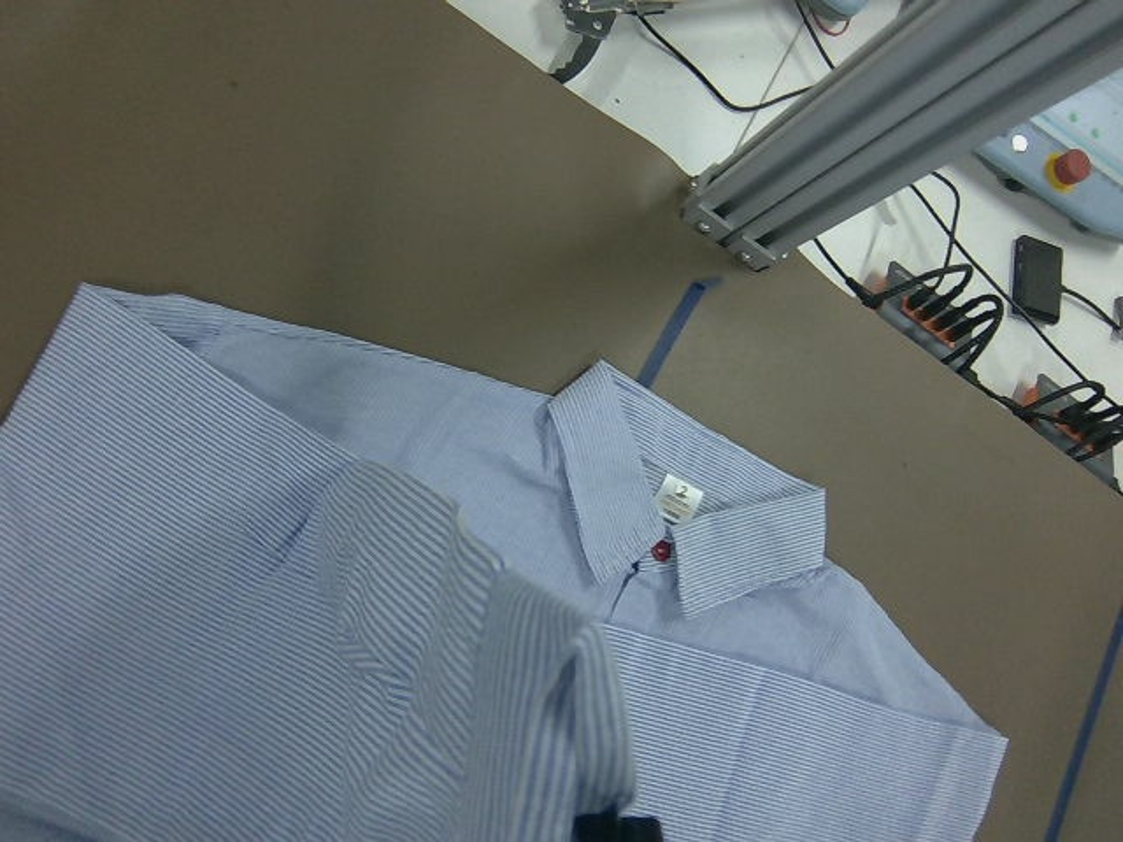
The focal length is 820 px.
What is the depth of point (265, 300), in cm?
41.8
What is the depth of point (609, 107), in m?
0.615
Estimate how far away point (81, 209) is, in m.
0.395
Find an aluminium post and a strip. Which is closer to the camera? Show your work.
Aluminium post: at (876, 121), depth ≈ 37.1 cm
Strip: at (674, 332), depth ≈ 49.4 cm
Comparison: 37.1 < 49.4
Closer: aluminium post
